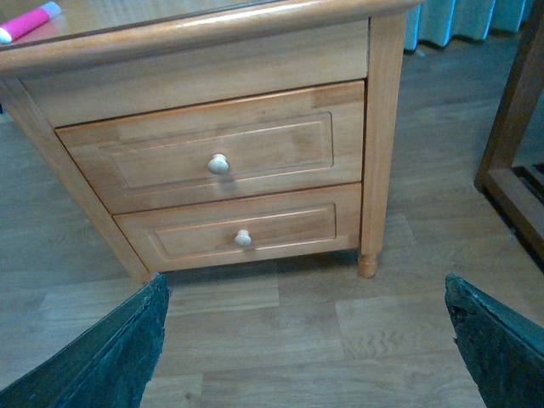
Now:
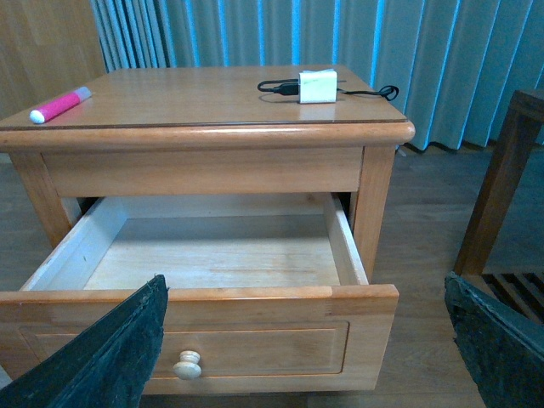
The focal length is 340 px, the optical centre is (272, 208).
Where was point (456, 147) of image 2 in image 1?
[482, 36]
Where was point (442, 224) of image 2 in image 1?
[467, 123]
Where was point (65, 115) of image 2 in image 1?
[35, 32]
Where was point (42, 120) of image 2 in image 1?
[9, 39]
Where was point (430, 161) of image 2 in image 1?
[452, 57]
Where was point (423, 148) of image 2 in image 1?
[444, 43]
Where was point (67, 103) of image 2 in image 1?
[35, 19]
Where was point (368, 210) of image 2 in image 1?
[380, 98]
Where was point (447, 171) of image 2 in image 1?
[472, 65]
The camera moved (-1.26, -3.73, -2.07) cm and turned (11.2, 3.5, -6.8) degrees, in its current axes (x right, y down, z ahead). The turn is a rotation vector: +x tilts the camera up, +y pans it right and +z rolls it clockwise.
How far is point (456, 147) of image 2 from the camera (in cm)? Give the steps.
In image 1: (482, 36)
Lens distortion: small
Without the rotation = (482, 36) rotated by (-11.2, -3.5, 6.8) degrees = (455, 139)
Parallax in y = 139 - 147 = -8 px, too small to triangulate
Depth: about 154.3 cm
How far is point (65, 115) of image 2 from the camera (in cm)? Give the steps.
In image 1: (35, 32)
Lens distortion: small
Without the rotation = (35, 32) rotated by (-11.2, -3.5, 6.8) degrees = (43, 78)
Parallax in y = 78 - 115 = -37 px
Pixels from centre = 78 - 208 = -130 px
Depth = (focal length * move down - pixels from centre * move ahead) / parallax = (340 * (-3.73) - (-130) * (-2.07)) / (-37) = (-1268.2 - 269.1) / (-37) = -1537.3 / (-37) = 41.5 cm
